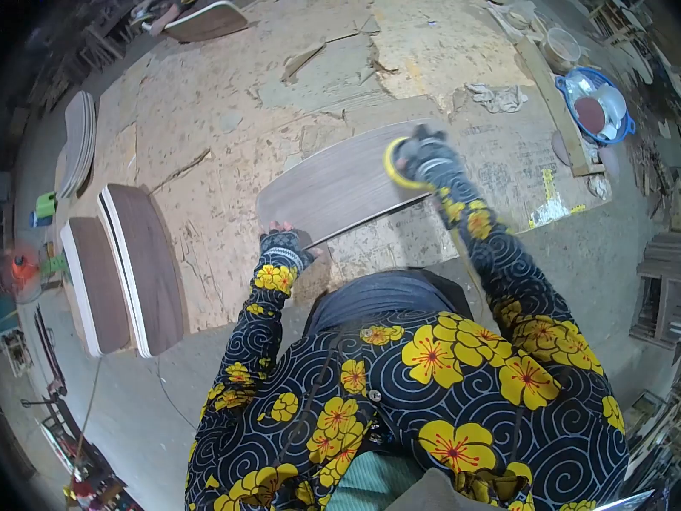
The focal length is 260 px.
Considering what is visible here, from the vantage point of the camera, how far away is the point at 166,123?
2.018 feet

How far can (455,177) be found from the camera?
37.8cm

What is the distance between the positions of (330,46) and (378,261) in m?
0.613

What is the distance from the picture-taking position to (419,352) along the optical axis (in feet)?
0.755

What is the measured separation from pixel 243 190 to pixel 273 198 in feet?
0.366

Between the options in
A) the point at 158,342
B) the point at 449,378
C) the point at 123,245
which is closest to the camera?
the point at 449,378

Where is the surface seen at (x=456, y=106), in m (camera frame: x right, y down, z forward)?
(0.293, -0.395, 0.556)

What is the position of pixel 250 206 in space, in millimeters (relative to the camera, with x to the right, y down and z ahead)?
(-227, -125, 627)

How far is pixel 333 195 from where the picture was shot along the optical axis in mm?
545

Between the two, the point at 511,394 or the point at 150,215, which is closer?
the point at 511,394

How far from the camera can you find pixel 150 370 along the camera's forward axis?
5.161 feet

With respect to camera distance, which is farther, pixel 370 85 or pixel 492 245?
pixel 370 85

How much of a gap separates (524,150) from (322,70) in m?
0.591

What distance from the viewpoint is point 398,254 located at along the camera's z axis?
60.1cm

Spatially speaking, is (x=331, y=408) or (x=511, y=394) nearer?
(x=511, y=394)

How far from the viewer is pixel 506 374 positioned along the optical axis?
0.572 feet

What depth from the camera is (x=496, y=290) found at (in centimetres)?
32.2

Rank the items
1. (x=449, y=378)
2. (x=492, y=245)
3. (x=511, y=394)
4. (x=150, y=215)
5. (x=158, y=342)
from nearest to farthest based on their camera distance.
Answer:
1. (x=511, y=394)
2. (x=449, y=378)
3. (x=492, y=245)
4. (x=158, y=342)
5. (x=150, y=215)

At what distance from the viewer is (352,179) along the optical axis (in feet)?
1.747

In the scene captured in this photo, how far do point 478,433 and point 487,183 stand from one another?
595 mm

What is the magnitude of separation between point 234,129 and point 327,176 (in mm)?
321

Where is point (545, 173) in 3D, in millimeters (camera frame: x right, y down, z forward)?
(574, -242, 546)

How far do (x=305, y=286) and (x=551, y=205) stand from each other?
0.715 meters
